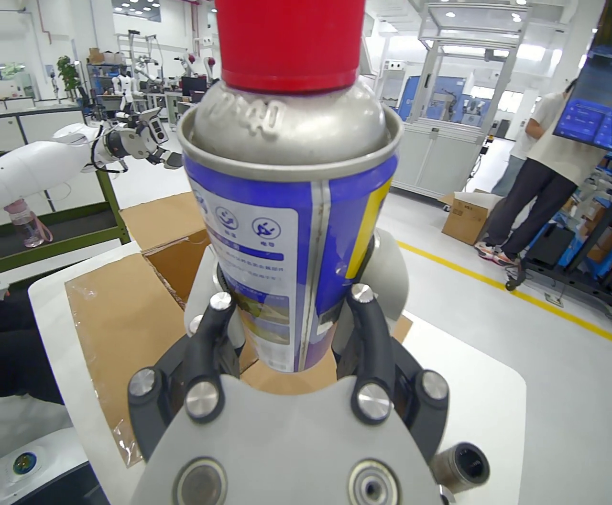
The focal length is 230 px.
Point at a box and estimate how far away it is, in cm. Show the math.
Position in the image: (470, 209)
Endpoints: (453, 237), (473, 193)
Span in pixels = sqrt((473 - 453)**2 + (237 - 193)**2) = 48 px
Real span ~ 43.3 cm
Distance from the camera = focal length * real span / span in pixels = 230 * 43.3 / 48 = 207.5 cm
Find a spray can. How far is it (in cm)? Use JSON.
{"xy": [289, 151], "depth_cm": 5.2}
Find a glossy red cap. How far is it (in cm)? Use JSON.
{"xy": [277, 46], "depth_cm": 4.5}
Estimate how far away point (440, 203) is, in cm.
285.2
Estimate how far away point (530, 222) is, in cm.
157.2
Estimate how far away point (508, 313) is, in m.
1.386
